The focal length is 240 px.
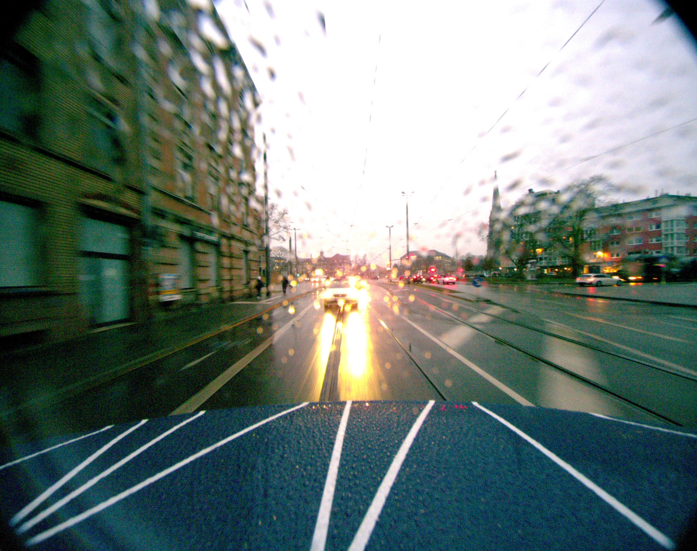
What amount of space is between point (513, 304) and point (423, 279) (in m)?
31.8

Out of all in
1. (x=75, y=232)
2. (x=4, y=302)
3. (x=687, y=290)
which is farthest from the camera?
(x=687, y=290)

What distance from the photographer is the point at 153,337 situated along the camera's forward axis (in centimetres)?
696

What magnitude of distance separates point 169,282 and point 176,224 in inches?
99.2

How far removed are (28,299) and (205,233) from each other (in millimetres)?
6963

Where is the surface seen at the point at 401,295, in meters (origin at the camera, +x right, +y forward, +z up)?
(4.03, 19.09, -1.33)

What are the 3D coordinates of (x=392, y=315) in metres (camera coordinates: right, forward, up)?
(1.75, 10.06, -1.52)

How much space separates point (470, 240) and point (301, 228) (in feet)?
176

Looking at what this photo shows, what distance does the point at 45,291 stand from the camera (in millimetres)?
5695

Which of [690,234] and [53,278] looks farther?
[690,234]

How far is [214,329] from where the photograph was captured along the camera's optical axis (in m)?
8.11

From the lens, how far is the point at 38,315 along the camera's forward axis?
5551mm

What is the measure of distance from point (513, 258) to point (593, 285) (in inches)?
1647

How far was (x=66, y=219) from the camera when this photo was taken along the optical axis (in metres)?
6.16

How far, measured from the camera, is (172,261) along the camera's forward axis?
9.86 meters

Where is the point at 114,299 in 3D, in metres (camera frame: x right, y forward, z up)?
(-7.40, 7.70, -0.67)

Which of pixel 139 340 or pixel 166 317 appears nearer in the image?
pixel 139 340

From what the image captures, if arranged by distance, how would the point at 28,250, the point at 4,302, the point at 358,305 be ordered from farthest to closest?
the point at 358,305 > the point at 28,250 > the point at 4,302

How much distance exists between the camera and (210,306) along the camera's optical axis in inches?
481

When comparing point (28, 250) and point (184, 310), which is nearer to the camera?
point (28, 250)

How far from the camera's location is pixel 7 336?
5.01 m

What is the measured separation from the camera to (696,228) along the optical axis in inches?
2140

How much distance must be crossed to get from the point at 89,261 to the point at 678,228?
91.4 meters
